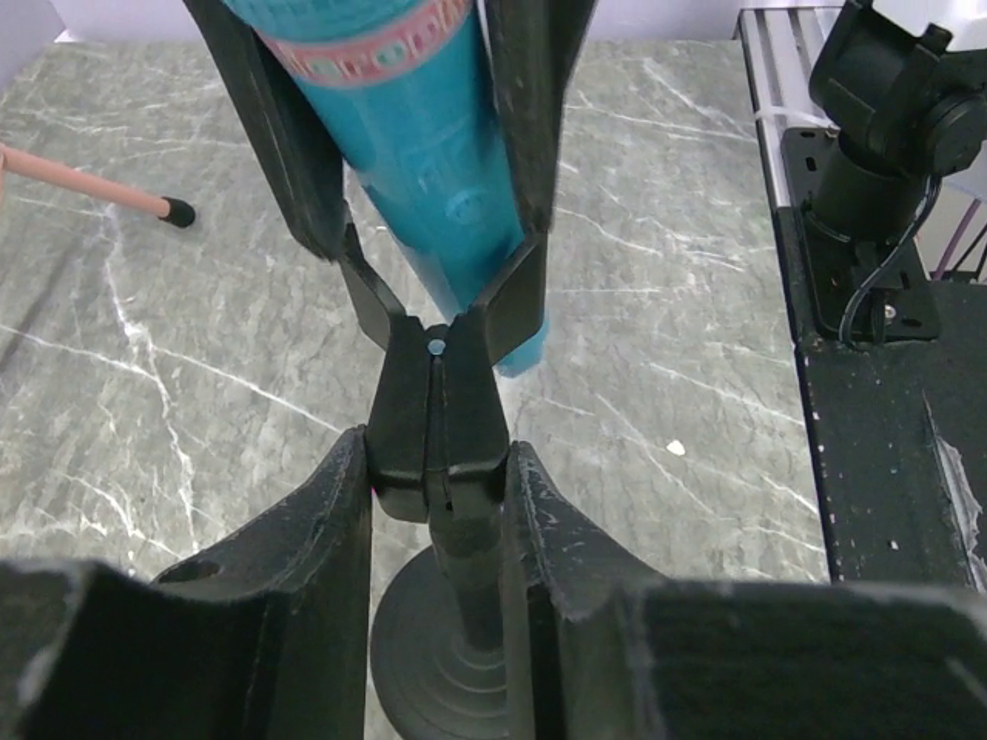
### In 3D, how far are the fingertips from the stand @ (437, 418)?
1.3 cm.

